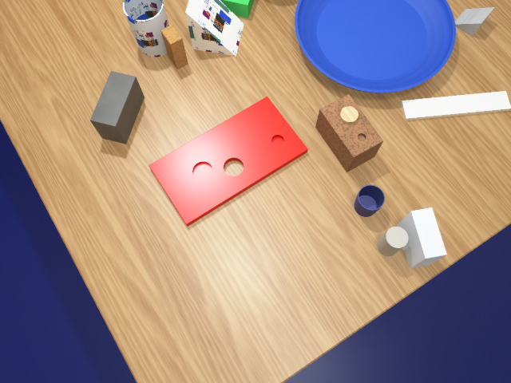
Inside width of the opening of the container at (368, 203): 1.4 inches
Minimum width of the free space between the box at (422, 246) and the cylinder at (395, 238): 0.3 inches
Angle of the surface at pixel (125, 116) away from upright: 0 deg
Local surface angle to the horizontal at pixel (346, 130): 0 deg
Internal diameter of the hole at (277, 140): 0.7 inches
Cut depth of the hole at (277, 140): 0.3 inches
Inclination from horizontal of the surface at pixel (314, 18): 24 deg
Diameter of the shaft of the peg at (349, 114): 1.0 inches
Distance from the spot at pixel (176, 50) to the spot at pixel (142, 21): 2.5 inches
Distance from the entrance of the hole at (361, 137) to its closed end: 0.2 inches
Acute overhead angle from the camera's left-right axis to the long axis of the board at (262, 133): 33 deg
